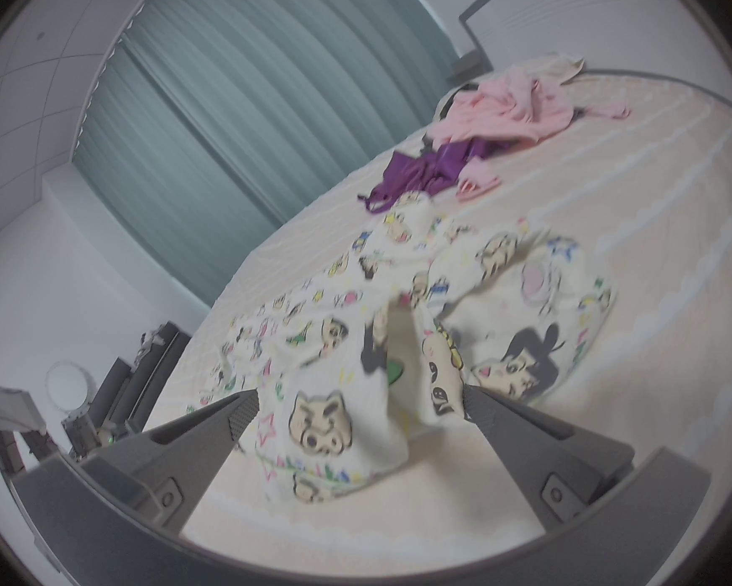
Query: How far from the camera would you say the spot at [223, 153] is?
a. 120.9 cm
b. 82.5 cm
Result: a
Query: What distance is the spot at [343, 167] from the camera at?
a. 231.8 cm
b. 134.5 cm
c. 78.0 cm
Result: b
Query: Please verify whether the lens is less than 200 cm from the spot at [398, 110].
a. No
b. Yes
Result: b
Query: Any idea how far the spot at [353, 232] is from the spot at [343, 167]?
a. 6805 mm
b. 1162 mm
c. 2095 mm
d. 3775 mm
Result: b
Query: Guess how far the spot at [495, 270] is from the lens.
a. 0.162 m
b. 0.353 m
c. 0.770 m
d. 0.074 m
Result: a
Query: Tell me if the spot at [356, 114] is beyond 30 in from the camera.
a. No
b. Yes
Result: b
